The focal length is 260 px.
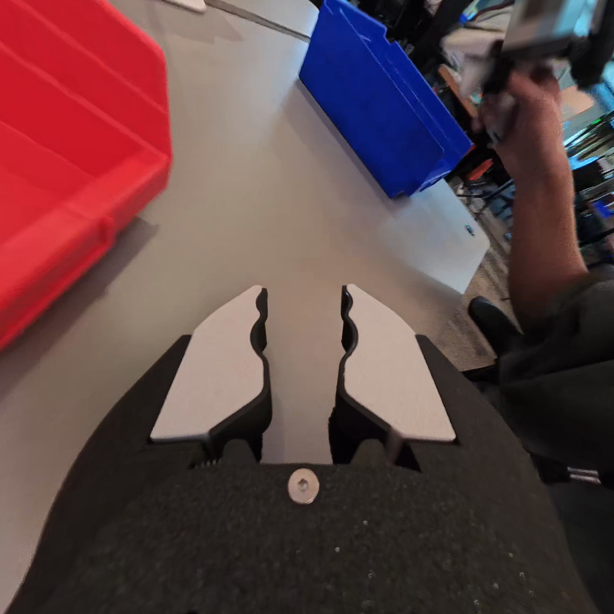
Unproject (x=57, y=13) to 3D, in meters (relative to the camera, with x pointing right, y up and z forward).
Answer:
(-0.120, 0.140, 0.123)

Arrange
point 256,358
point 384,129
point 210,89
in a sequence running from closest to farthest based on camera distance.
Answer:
point 256,358
point 210,89
point 384,129

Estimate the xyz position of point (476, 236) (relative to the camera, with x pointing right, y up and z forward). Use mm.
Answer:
(404, 168, 615)

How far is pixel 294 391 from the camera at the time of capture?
8.22 inches

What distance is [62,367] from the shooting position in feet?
0.464

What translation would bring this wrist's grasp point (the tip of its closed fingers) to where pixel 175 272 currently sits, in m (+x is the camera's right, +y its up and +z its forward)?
(-0.098, 0.016, 0.052)

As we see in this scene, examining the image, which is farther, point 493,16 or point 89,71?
point 493,16

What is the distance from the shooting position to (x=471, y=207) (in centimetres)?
311.6

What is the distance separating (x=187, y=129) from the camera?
258 mm

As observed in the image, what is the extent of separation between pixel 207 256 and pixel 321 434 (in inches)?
6.80

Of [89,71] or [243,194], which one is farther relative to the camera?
[243,194]

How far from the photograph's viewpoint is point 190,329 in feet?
0.606

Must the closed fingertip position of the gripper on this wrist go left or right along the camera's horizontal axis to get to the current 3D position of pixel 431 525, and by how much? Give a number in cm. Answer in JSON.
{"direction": "right", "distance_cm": 2.3}

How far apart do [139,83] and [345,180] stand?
299 millimetres

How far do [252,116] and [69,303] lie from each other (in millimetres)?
301

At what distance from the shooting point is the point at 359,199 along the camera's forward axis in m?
0.389

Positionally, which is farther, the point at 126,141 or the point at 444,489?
the point at 126,141

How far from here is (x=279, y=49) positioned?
441mm

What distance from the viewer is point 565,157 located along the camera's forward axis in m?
0.330

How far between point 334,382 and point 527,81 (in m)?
0.422

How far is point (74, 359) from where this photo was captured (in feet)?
0.476

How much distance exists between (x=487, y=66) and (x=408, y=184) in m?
0.149

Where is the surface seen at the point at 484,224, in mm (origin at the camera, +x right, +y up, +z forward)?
(2193, 1026, 3186)

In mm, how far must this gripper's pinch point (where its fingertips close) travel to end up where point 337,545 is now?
112

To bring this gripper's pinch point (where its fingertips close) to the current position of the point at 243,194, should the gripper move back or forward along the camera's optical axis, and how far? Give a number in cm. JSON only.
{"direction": "forward", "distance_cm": 12.0}

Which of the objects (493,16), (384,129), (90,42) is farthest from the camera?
(493,16)

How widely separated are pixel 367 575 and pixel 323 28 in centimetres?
56.2
